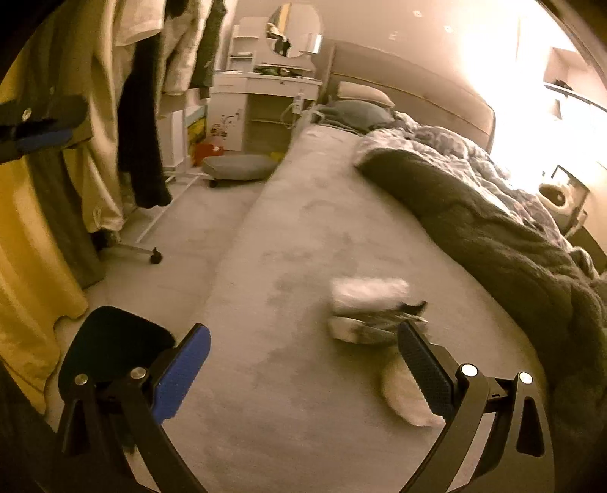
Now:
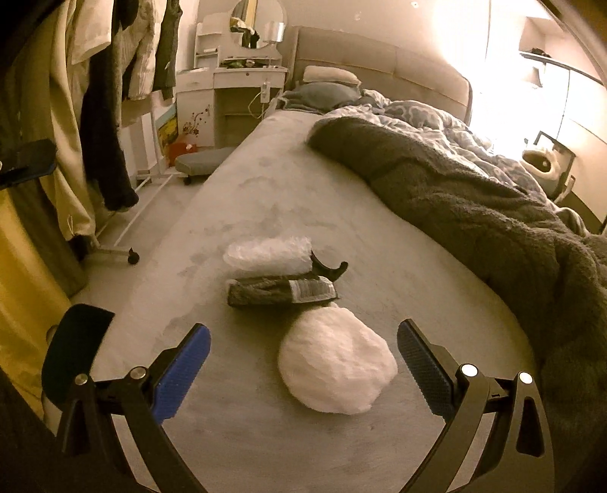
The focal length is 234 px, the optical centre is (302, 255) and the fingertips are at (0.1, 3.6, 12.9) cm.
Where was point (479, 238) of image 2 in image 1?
[515, 282]
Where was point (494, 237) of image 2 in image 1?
[527, 282]
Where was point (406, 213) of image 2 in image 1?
[454, 252]
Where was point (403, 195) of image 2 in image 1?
[453, 235]
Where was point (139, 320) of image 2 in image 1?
[221, 344]
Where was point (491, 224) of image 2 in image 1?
[525, 270]
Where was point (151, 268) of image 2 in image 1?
[226, 289]
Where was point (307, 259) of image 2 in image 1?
[402, 299]
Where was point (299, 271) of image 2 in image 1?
[392, 308]
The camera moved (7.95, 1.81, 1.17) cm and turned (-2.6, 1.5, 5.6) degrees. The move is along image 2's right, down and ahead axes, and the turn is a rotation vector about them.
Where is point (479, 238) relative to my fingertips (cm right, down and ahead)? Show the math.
Match in image 1: (515, 282)
Lens distortion: too large to triangulate
Depth by eye ~ 21.9 cm
Right of the camera ~ 21.1 cm
Down from the camera ~ -2.0 cm
From the fingertips = (right, down, depth) - fingertips = (21.1, -2.0, 21.9) - (0.1, 3.6, 12.9) = (21.0, -5.6, 9.0) cm
Would the fingertips close on that exact spot? no
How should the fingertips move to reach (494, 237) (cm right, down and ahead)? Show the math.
Match in image 1: (527, 282)
Lens distortion: too large to triangulate
Depth by eye ~ 20.2 cm
Right of the camera ~ 22.2 cm
Down from the camera ~ -2.1 cm
From the fingertips = (right, down, depth) - fingertips = (22.2, -2.1, 20.2) - (0.1, 3.6, 12.9) = (22.1, -5.7, 7.3) cm
Would the fingertips close on that exact spot? no
